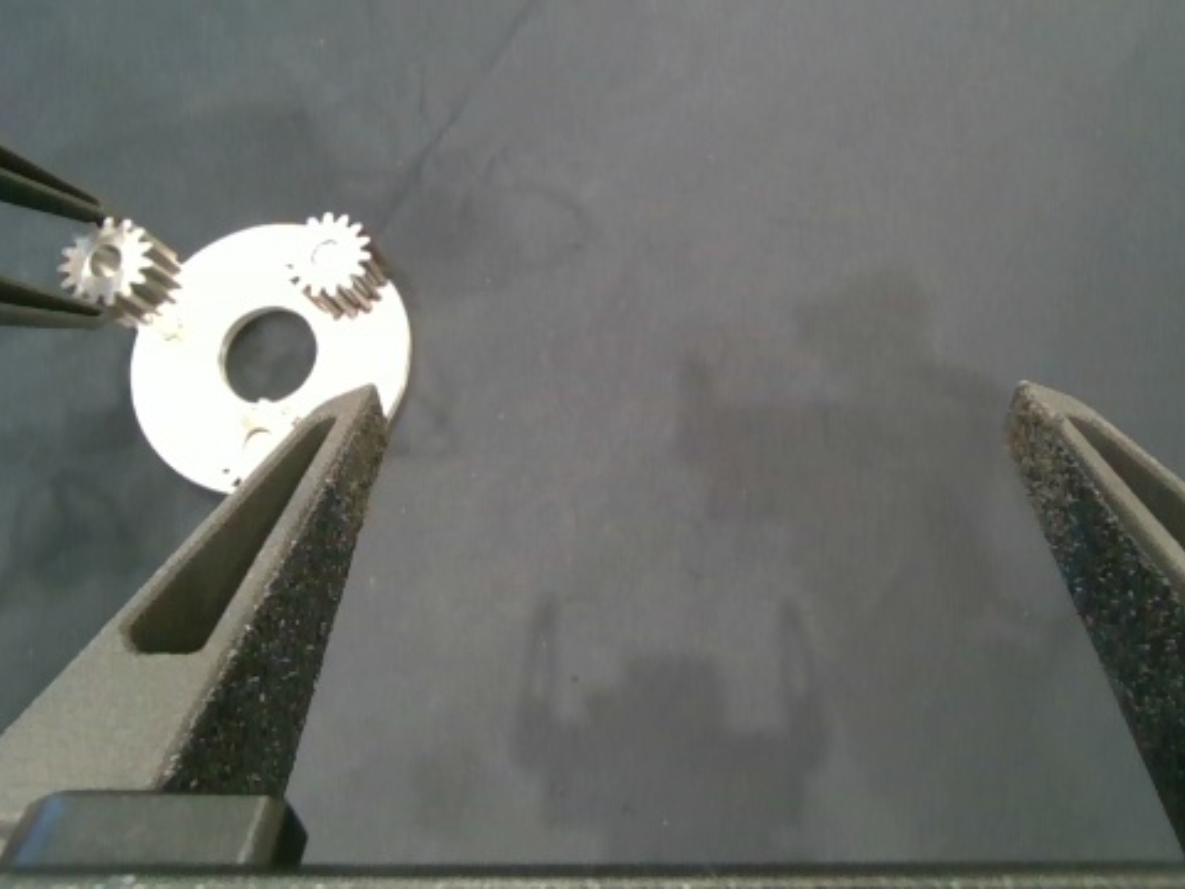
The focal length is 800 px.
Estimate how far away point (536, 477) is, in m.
0.374
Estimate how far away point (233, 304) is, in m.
0.396
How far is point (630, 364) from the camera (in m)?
0.385
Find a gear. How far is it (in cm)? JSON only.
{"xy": [339, 275], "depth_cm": 38.7}
